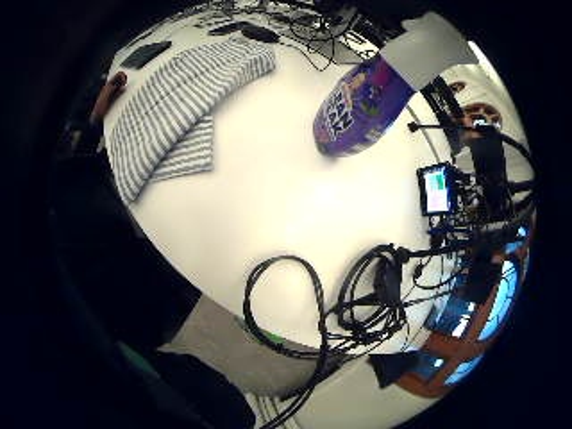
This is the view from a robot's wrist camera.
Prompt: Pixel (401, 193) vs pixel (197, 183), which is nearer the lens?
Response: pixel (197, 183)

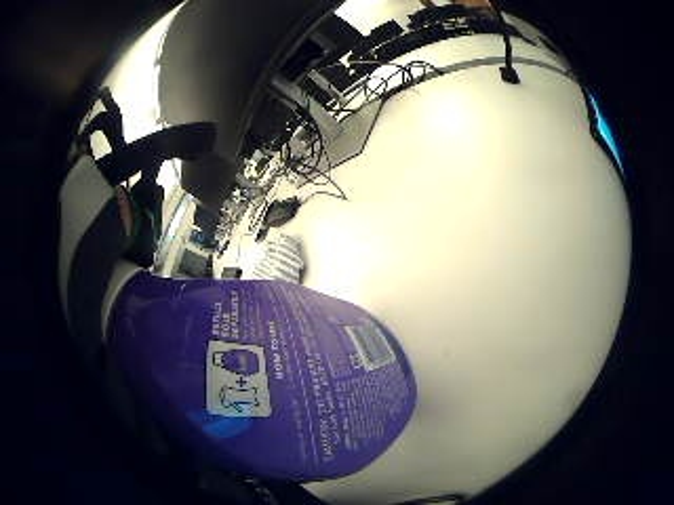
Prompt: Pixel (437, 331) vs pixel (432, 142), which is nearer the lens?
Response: pixel (437, 331)

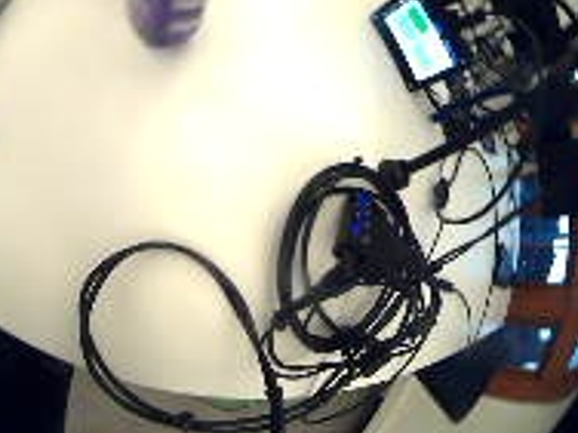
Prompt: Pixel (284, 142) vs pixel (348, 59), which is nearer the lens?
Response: pixel (284, 142)

